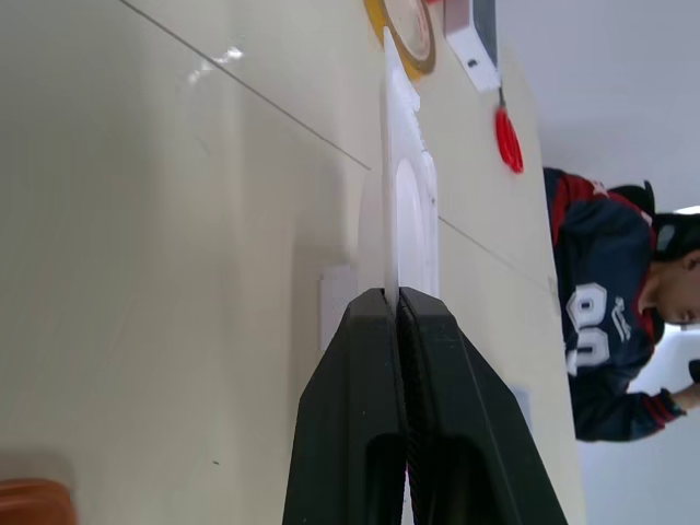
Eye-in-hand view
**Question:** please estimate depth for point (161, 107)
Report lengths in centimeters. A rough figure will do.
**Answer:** 16 cm

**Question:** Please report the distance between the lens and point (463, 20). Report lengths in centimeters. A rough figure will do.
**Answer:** 42 cm

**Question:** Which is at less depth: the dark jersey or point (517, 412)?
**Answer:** point (517, 412)

